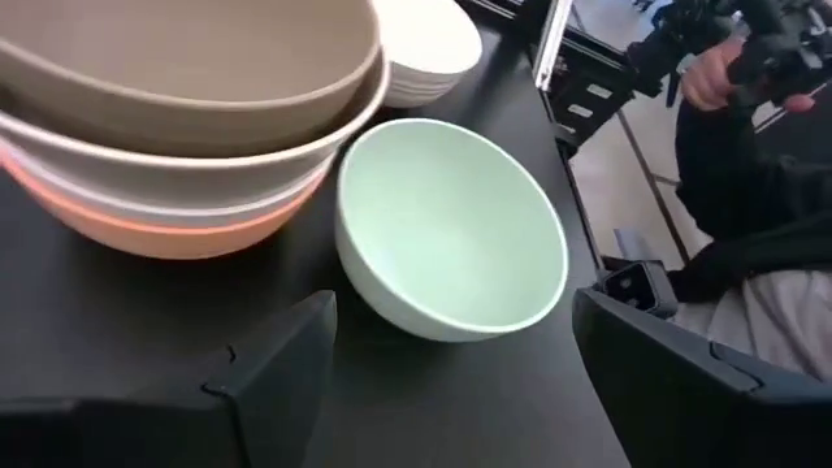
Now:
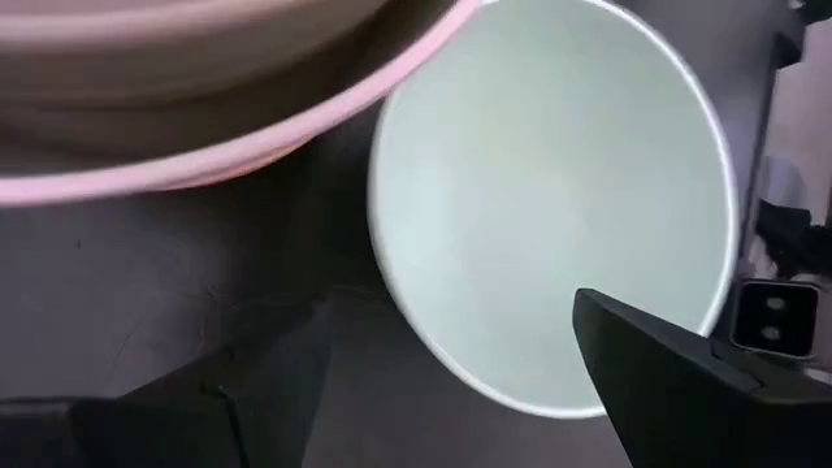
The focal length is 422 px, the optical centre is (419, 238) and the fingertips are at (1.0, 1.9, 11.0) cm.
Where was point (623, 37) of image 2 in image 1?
[469, 145]
